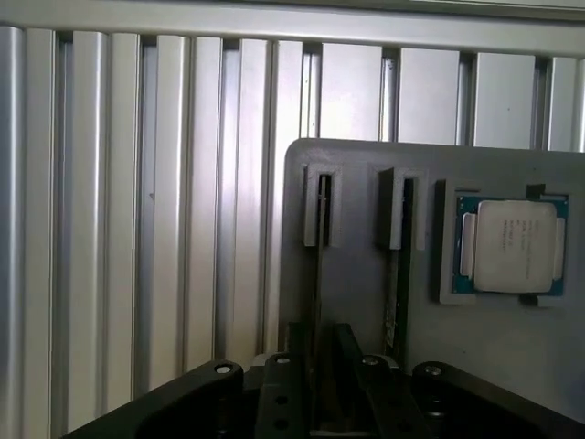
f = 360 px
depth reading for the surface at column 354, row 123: 179 mm
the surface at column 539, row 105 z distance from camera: 187 mm
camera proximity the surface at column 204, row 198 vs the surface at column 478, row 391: The surface at column 478, row 391
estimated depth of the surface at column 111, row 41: 174 mm
